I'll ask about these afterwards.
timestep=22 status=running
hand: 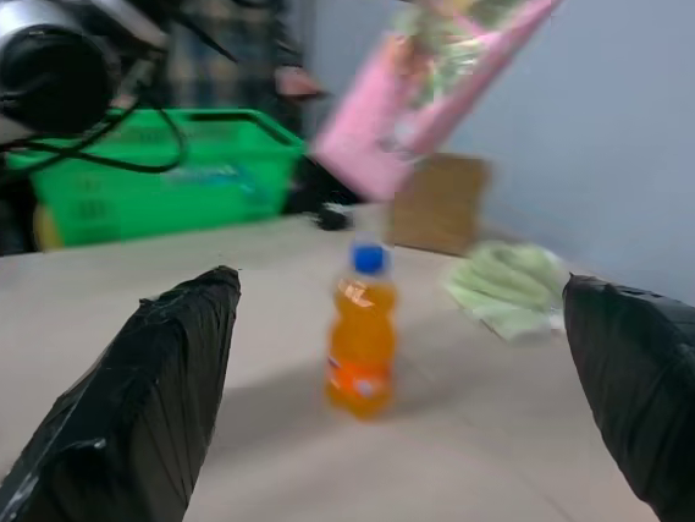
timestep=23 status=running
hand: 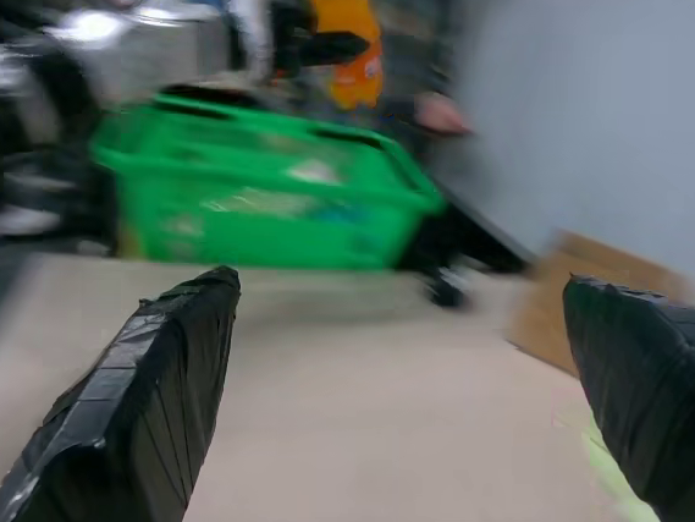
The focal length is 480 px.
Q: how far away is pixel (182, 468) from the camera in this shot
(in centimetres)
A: Approx. 7.1 cm.
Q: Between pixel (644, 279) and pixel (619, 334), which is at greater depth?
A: Pixel (644, 279).
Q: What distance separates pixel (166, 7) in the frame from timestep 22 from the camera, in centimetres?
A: Approx. 28.0 cm.
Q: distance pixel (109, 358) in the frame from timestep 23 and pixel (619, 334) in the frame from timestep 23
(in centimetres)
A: Approx. 7.9 cm.
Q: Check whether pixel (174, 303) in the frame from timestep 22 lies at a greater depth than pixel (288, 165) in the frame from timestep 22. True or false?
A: False.
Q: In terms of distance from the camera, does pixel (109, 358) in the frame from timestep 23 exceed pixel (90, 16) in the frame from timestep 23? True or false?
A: False.
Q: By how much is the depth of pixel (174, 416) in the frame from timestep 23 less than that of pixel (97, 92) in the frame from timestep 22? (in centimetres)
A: 18.9 cm.
